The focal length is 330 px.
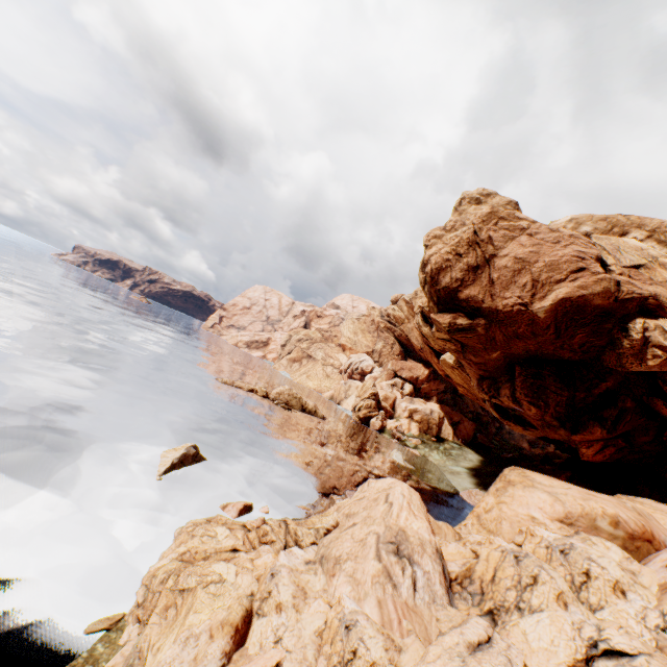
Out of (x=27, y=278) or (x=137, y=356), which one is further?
(x=27, y=278)

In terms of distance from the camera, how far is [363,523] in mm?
8992

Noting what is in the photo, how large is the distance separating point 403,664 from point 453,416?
68.6 m

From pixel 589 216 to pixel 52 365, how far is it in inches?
2336

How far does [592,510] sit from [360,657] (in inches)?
299

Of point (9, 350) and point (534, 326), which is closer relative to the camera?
point (9, 350)

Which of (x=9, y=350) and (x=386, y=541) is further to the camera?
(x=9, y=350)

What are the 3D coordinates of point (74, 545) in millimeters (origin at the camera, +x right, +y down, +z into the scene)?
(-8239, 6747, 10609)

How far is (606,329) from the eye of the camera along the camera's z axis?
1268 inches

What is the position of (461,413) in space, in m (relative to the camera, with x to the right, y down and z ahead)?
(28.88, 18.03, 75.44)

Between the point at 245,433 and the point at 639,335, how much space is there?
36.1 meters

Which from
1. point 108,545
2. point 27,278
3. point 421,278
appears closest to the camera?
point 108,545

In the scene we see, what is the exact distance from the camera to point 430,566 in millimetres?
8156

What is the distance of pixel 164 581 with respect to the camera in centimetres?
850

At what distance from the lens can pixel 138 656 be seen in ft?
24.2

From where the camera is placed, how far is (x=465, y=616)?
7379mm

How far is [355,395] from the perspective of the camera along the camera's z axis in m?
68.8

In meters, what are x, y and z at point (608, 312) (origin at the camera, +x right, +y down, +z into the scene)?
(25.84, -2.01, 31.38)

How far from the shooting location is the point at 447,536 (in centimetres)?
1085

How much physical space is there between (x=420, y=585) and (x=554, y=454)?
66599 mm

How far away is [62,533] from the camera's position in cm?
1087

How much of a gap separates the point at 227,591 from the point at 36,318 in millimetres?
41730

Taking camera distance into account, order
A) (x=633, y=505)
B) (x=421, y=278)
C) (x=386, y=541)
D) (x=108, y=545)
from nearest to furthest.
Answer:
(x=386, y=541) → (x=633, y=505) → (x=108, y=545) → (x=421, y=278)
